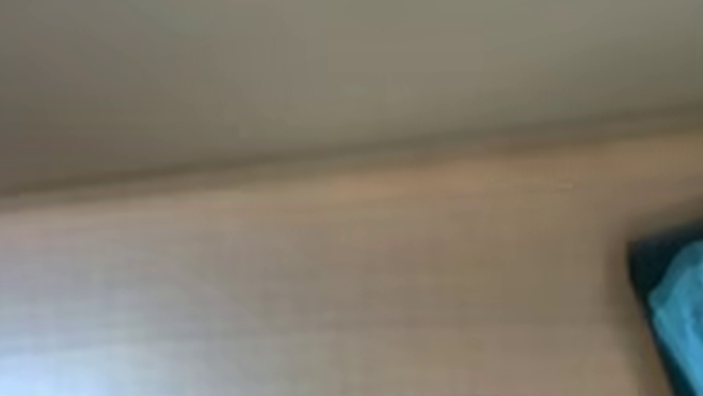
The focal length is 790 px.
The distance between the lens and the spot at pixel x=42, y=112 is 0.42 metres.
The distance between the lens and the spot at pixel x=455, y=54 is 0.38 metres.
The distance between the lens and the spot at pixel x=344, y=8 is 0.34 metres.
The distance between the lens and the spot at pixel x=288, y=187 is 0.51 metres.
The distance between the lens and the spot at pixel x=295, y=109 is 0.43 metres.
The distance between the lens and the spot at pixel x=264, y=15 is 0.34 metres.
